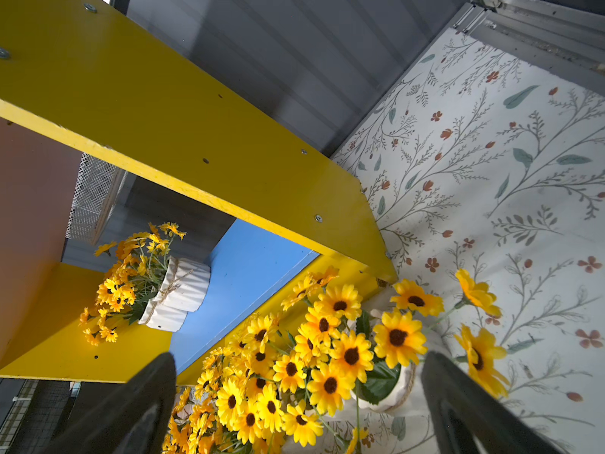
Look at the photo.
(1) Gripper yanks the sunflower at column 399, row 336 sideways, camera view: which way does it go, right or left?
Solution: left
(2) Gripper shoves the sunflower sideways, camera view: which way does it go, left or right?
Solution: right
